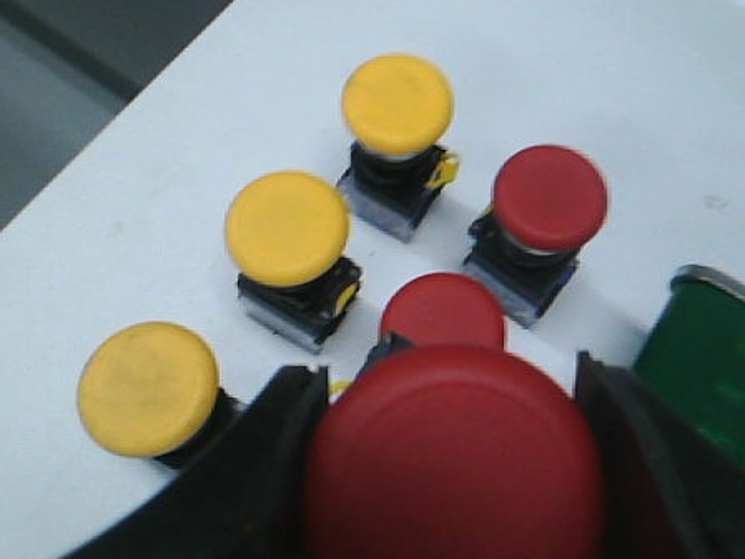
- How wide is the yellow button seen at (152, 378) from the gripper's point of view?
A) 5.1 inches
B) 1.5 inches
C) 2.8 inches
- B
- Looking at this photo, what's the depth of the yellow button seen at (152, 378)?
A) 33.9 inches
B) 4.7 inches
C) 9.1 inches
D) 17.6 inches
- C
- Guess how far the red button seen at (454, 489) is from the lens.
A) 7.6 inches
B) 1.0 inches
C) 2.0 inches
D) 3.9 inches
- D
